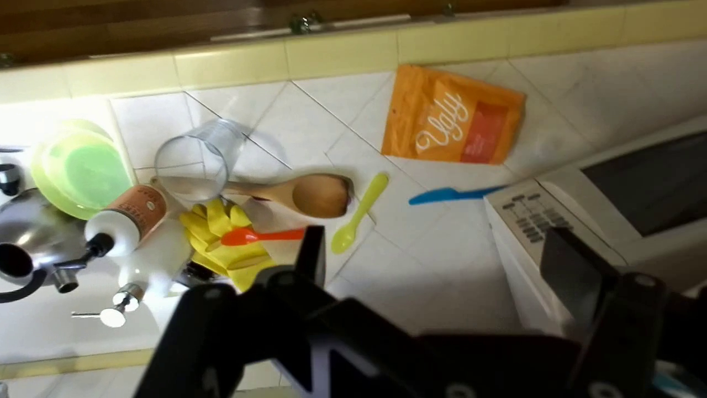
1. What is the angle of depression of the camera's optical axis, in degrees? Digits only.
64
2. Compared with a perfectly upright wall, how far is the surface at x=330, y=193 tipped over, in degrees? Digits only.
67
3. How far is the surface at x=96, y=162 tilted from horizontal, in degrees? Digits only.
1
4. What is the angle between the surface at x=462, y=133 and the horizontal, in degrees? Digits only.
11
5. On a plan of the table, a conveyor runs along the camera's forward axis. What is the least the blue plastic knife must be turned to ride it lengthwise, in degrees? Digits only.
85
